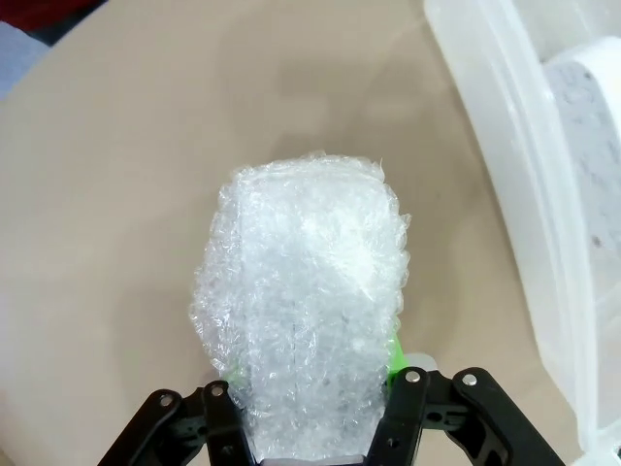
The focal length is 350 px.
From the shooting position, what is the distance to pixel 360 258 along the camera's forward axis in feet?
0.344

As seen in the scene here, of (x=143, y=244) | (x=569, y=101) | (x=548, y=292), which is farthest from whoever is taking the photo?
(x=143, y=244)

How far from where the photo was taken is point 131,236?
20.4 centimetres

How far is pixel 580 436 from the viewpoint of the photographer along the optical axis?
140 millimetres

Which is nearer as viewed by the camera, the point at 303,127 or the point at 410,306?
the point at 303,127

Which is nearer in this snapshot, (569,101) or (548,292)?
(569,101)

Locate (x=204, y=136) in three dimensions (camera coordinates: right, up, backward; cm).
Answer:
(-6.3, 5.9, -19.2)

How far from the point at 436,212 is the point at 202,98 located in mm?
155

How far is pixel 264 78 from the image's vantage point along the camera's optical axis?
7.32 inches

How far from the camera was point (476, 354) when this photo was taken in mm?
229

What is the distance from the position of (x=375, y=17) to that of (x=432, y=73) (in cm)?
4.7

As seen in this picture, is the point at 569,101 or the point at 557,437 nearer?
the point at 569,101

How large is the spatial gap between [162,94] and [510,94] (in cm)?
18.5

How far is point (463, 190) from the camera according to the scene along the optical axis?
0.203 metres

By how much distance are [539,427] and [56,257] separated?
43.3cm

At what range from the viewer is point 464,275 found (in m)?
0.215

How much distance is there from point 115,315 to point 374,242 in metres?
0.198

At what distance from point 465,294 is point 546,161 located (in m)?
0.127

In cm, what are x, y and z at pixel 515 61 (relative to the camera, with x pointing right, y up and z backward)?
(7.2, 6.3, -10.0)

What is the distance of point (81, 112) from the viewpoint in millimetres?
185

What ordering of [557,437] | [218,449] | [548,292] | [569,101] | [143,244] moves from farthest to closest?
1. [557,437]
2. [143,244]
3. [548,292]
4. [569,101]
5. [218,449]

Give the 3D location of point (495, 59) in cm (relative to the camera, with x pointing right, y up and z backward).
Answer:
(7.5, 7.4, -11.9)

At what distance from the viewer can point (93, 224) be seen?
202mm
